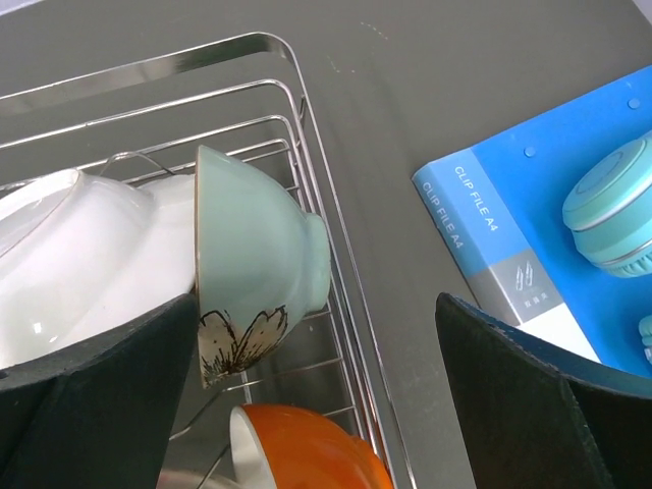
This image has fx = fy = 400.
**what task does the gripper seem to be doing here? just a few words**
handling bowls in a dish rack

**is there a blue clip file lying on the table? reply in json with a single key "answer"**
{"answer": "yes"}

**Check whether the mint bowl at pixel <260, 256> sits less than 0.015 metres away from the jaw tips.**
no

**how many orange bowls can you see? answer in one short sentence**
there is one orange bowl.

